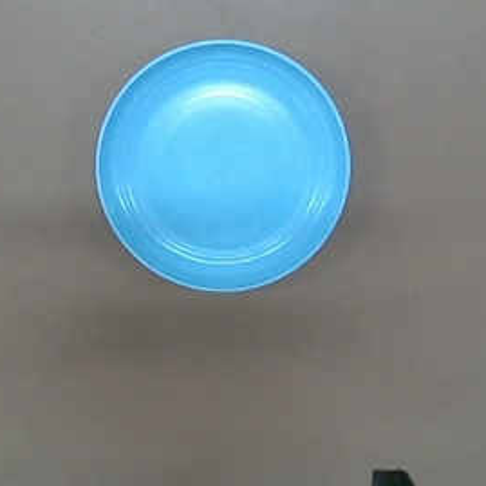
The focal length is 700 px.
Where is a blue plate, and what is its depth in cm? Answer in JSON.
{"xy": [224, 150], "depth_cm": 55.8}
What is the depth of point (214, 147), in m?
0.557
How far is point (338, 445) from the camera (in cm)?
62.3
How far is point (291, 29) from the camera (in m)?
0.544
